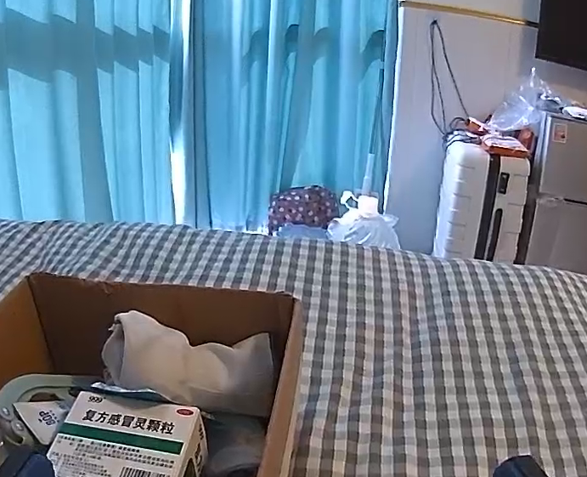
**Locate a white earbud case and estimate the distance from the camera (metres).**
The camera can't see the white earbud case from here.

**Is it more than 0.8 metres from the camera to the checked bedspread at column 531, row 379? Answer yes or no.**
No.

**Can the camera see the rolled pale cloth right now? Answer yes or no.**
Yes.

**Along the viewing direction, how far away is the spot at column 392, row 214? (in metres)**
2.26 metres.

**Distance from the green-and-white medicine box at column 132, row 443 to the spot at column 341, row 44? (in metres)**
2.15 metres.

